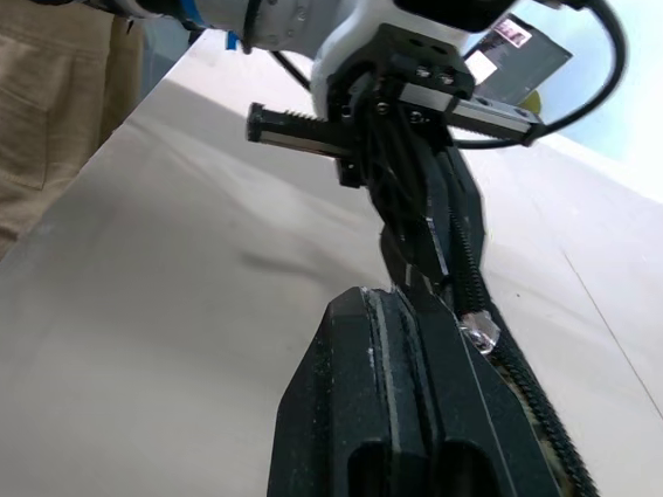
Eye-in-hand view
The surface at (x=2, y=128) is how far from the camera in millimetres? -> 617 millimeters
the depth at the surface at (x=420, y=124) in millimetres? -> 161 millimeters
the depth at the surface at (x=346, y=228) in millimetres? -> 307 millimeters
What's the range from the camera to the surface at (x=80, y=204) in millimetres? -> 232 millimeters
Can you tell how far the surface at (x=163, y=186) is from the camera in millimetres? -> 268 millimeters
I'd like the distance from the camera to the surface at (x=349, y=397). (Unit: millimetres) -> 61 millimeters
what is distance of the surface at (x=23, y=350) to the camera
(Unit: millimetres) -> 166 millimeters
